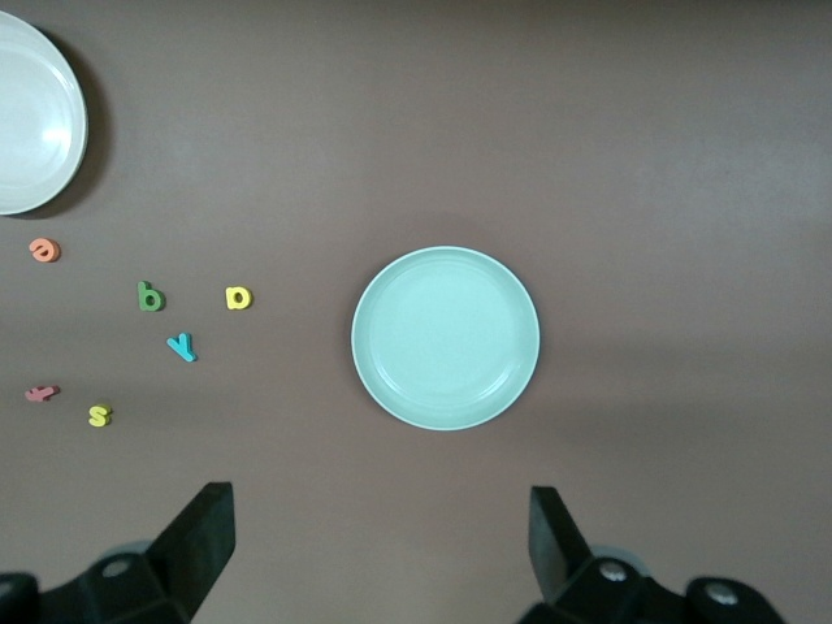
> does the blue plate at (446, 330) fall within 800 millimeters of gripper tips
Yes
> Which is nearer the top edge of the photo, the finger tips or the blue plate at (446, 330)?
The blue plate at (446, 330)
